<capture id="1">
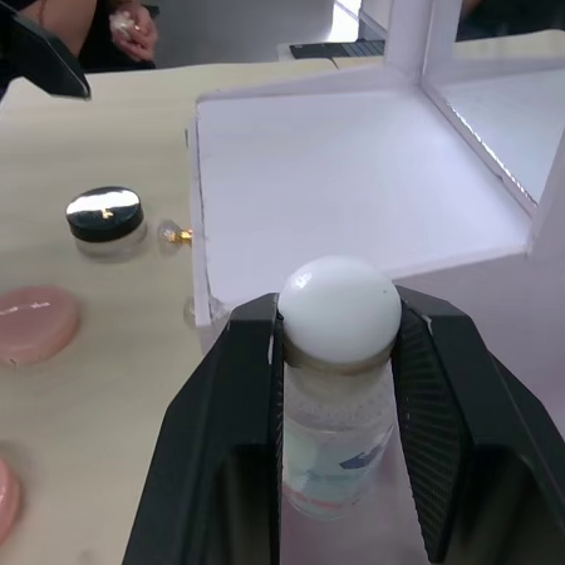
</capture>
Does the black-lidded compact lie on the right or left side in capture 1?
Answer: left
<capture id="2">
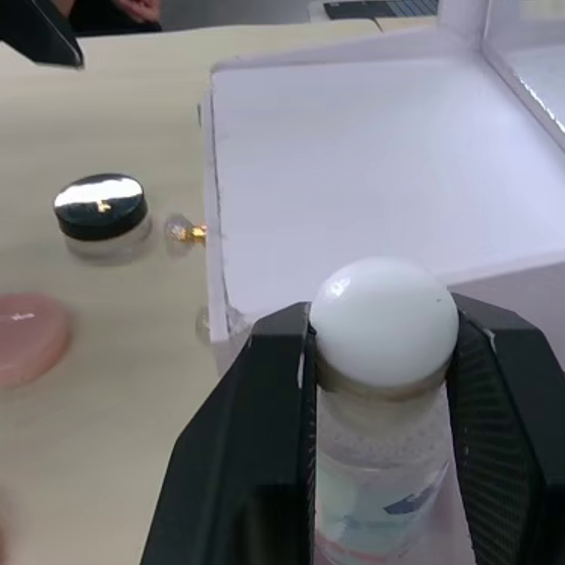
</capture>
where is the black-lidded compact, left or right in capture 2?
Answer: left
